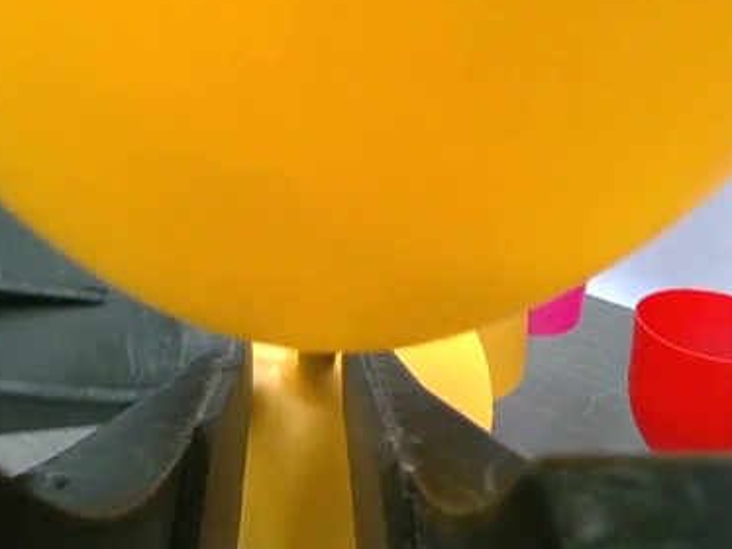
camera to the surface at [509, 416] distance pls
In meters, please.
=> Approximately 0.636 m
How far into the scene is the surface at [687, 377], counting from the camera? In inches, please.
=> Approximately 17.2 in
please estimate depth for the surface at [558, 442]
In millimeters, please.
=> Approximately 612 mm
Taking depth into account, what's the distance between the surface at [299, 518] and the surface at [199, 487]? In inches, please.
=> Approximately 2.4 in
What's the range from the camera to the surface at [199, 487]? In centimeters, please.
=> Approximately 9.3 cm
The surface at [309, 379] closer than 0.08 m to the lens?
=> No
